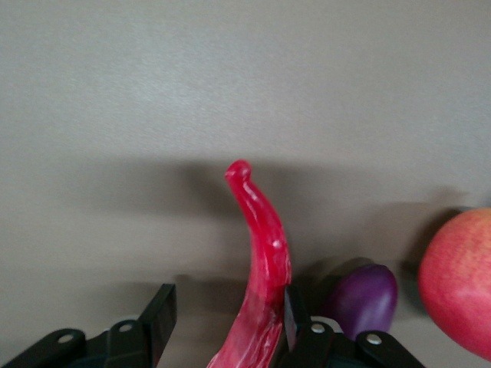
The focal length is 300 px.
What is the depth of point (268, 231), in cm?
15.2
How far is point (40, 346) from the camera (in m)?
0.10
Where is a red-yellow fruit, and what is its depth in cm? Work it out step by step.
Pixel: (460, 276)
Edges: (454, 217), (454, 340)
Size in the image = 340 - 217 = 123 px
Actual size ≈ 6.7 cm
Depth = focal length × actual size / size in the image = 300 × 6.7 / 123 = 16.3 cm
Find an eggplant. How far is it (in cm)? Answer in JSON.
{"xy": [364, 299], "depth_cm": 16.0}
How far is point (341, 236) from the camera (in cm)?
17.5
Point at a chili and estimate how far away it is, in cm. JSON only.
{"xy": [261, 253], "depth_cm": 15.3}
